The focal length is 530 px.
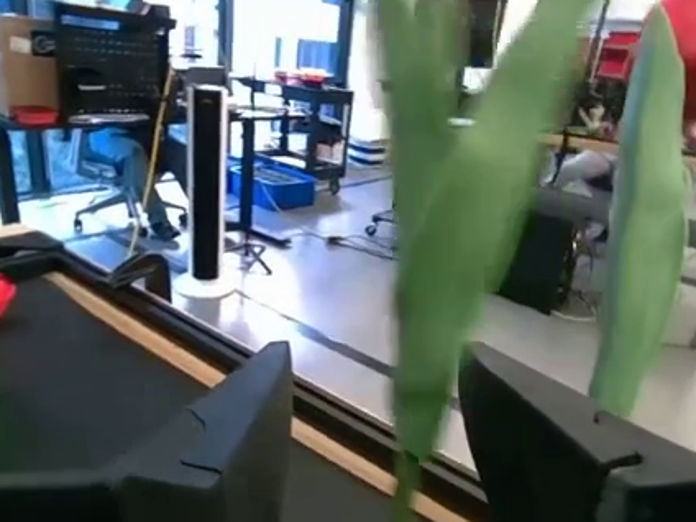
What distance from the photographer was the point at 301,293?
270.8cm

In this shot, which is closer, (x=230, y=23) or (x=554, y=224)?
(x=554, y=224)

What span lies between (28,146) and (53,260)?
3.116 meters

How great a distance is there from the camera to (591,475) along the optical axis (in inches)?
2.38

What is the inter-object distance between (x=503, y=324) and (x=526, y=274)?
440mm

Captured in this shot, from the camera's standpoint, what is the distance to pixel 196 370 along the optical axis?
424 millimetres

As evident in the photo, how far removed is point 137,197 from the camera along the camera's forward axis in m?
2.928

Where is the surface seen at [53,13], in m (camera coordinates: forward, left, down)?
(1.860, 1.040, -0.870)

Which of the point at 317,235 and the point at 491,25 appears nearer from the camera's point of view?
the point at 491,25

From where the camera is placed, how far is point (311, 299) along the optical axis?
8.724ft

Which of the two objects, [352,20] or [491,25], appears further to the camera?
[352,20]

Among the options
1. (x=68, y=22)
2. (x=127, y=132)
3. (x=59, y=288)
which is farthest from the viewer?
(x=127, y=132)

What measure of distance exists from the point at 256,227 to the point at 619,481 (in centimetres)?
354.6

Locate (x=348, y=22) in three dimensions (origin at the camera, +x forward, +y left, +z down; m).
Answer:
(4.945, -0.004, -2.201)

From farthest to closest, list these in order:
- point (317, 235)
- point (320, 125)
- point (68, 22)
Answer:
point (320, 125), point (317, 235), point (68, 22)

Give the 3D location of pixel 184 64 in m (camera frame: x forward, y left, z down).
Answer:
(2.574, 0.792, -0.949)

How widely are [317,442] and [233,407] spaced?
30.4 cm

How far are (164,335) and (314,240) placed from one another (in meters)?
3.033

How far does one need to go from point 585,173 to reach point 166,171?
7.958 feet

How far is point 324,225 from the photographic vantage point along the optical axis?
3.813 metres

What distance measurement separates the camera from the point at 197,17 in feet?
12.795

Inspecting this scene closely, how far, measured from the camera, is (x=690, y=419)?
2212mm

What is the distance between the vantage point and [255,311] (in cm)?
247.3
